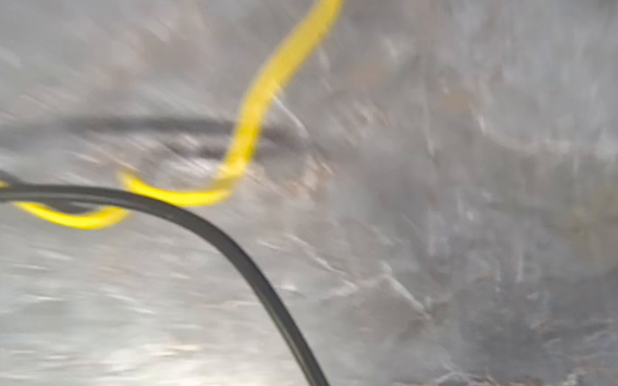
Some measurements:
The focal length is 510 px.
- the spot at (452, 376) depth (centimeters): 12.2
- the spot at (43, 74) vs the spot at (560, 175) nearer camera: spot at (560, 175)
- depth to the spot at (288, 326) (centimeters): 13.1
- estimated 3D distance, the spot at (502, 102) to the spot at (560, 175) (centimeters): 2.2
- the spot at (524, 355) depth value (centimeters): 11.9
